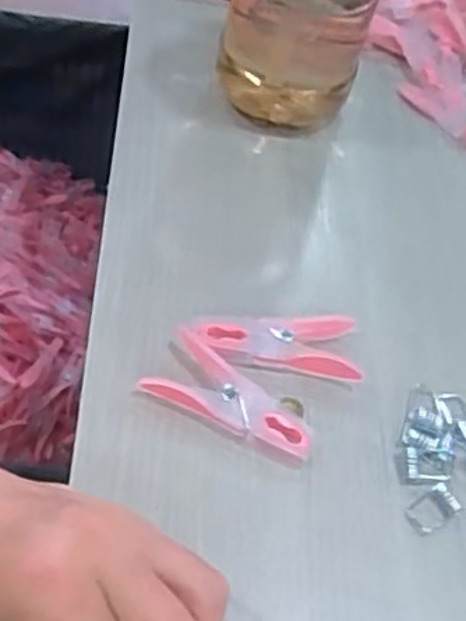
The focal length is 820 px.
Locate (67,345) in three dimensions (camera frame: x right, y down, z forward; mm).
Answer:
(-195, 41, 951)

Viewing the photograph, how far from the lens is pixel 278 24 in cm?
50.5

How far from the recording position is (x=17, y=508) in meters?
0.287

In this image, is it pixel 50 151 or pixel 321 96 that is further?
pixel 50 151

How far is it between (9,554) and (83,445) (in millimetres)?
93

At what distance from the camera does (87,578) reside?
0.260 meters

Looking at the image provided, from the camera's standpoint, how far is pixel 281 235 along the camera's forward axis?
452mm

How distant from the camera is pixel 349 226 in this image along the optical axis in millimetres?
461

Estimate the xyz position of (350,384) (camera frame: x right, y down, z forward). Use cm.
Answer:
(5.6, 3.5, 38.9)

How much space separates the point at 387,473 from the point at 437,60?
0.313 meters

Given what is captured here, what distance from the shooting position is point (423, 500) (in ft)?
1.179

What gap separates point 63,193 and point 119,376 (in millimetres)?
869

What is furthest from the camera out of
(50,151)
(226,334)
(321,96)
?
(50,151)

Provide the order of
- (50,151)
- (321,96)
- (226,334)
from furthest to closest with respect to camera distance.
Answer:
(50,151) > (321,96) > (226,334)

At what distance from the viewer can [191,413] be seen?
367mm

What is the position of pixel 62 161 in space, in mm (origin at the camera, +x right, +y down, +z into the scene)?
(-264, -230, 1249)

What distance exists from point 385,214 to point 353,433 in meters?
0.150

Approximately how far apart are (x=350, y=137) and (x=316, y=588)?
28.2 centimetres

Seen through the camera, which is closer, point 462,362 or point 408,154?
point 462,362

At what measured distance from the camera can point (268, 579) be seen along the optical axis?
0.328 metres

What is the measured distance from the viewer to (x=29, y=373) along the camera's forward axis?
92.6 cm

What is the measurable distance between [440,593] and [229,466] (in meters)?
0.101

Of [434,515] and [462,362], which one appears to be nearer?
[434,515]
